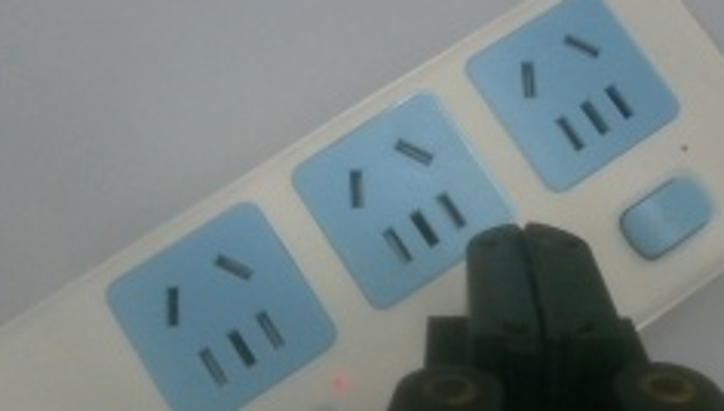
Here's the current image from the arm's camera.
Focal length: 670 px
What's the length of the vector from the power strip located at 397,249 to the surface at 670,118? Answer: 6.3cm
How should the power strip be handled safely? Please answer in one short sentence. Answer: Grasp it by its outer casing and keep the gripper out of the socket slots.
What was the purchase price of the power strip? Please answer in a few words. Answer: The photo cannot tell.
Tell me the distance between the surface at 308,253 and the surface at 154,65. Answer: 7.5cm
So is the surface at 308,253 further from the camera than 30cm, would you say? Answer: No
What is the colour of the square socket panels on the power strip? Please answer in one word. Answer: Blue
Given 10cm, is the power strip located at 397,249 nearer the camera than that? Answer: No
